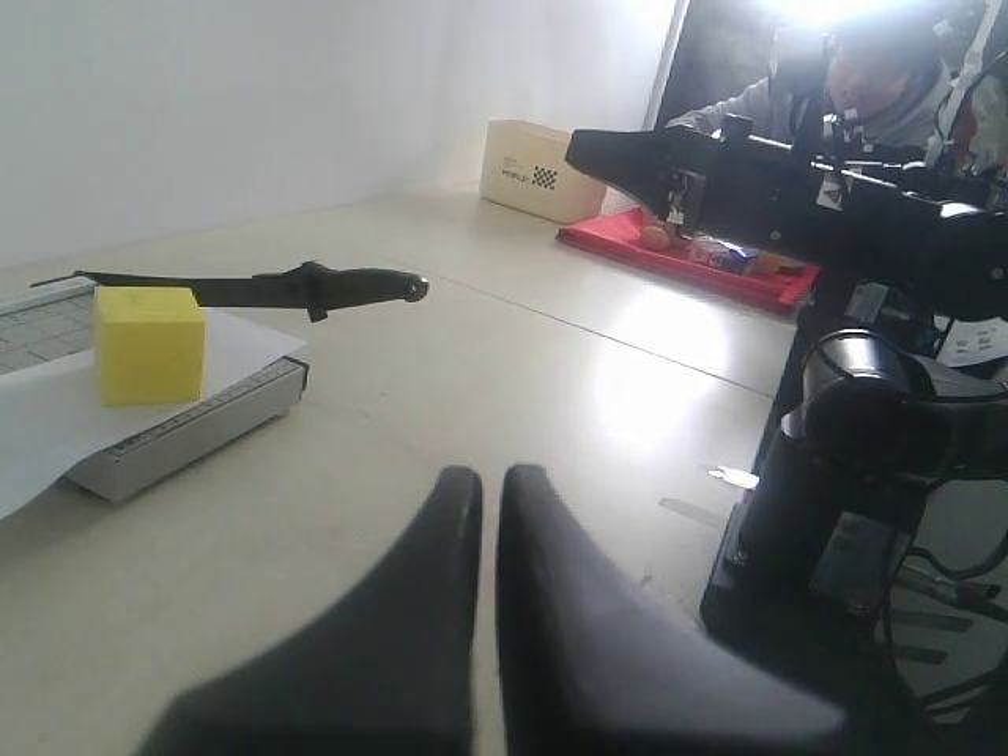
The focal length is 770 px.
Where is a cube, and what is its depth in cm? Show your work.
Pixel: (148, 342)
Edge pixels: (150, 287), (150, 405)
Apparent size = 405 - 287 = 118 px
Physical size: about 8.1 cm
Distance = focal length * physical size / apparent size = 770 * 8.1 / 118 = 52.9 cm
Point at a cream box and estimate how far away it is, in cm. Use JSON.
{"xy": [541, 169], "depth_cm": 137.2}
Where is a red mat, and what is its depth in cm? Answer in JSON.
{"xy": [707, 259], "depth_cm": 121.5}
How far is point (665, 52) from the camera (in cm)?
238.2
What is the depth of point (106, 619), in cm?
39.5
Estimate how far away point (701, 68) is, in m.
3.40
